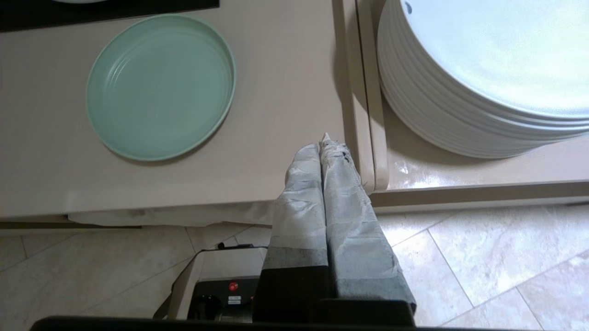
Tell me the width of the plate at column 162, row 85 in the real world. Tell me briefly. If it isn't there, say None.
roughly 18.5 cm
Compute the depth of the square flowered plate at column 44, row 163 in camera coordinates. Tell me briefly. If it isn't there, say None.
None
